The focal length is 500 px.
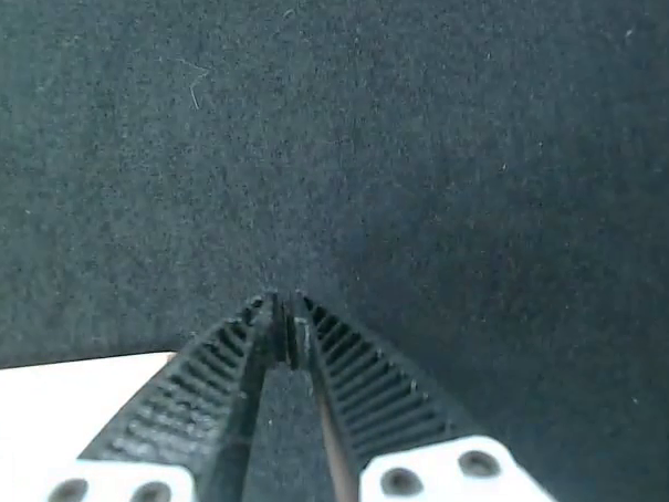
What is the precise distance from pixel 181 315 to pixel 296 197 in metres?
0.051

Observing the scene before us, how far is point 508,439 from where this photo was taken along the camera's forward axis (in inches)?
5.70

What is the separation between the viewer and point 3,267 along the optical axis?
16.3 cm

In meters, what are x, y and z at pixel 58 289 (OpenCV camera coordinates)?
(-0.089, 0.012, 0.160)

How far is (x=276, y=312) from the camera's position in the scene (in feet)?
0.409

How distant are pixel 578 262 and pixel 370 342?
0.071 metres

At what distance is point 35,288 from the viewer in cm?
16.1

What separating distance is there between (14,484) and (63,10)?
0.506 ft

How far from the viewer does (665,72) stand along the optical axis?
0.141m

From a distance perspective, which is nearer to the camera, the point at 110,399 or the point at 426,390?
the point at 426,390

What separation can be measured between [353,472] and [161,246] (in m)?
0.102

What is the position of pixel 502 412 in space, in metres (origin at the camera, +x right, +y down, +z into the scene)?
(0.047, 0.046, 0.145)

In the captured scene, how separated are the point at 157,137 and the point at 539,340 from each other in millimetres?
129

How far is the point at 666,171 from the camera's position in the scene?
141 mm

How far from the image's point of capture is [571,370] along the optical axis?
0.470 ft

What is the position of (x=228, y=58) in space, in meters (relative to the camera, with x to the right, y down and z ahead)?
(-0.033, -0.060, 0.154)

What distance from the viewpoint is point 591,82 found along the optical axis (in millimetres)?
143

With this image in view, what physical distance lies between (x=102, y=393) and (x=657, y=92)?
18.5 cm

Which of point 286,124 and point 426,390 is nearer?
point 426,390

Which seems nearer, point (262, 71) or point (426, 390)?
point (426, 390)

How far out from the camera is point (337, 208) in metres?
0.151
